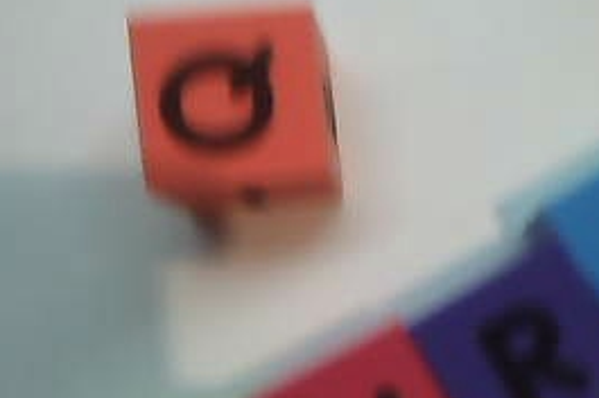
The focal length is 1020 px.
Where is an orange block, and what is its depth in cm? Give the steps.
Pixel: (229, 82)
Endpoints: (140, 116), (330, 95)
Span in pixels = √((330 - 140)² + (116 - 95)²) = 191 px
Actual span ≈ 5.3 cm
Distance = focal length · actual span / span in pixels = 1020 · 5.3 / 191 = 28.3 cm
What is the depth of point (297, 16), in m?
0.284
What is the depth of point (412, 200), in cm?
33.3
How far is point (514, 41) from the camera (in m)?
0.334
